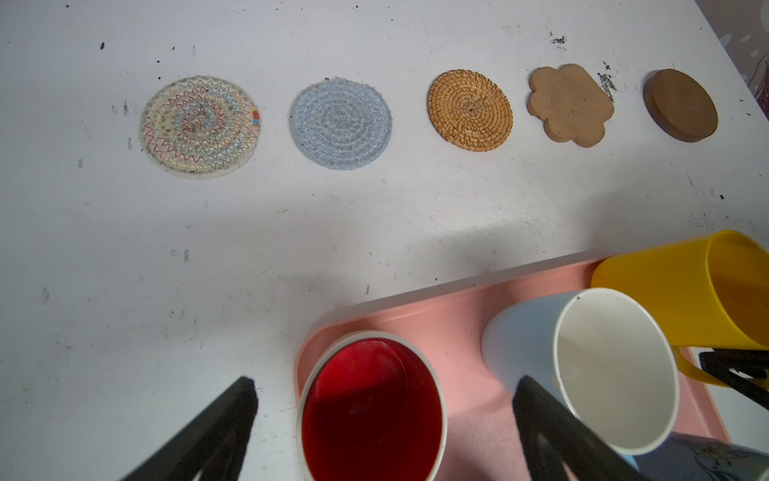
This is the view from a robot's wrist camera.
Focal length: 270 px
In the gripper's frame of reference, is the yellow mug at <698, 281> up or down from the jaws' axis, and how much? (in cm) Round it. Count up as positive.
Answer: -3
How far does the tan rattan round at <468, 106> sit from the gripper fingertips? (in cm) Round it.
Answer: 32
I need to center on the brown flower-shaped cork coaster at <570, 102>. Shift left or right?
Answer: right
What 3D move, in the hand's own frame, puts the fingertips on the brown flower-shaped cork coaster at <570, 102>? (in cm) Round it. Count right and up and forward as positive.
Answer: 25, 7, 33
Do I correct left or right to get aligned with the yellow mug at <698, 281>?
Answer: right
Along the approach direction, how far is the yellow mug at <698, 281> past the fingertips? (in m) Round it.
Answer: 0.10
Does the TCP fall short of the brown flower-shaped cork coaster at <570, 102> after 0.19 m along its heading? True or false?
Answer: true
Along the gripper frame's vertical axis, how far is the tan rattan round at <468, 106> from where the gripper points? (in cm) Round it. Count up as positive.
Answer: 7
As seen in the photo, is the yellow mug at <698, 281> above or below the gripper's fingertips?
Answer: above
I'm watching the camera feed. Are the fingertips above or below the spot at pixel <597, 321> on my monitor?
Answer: below
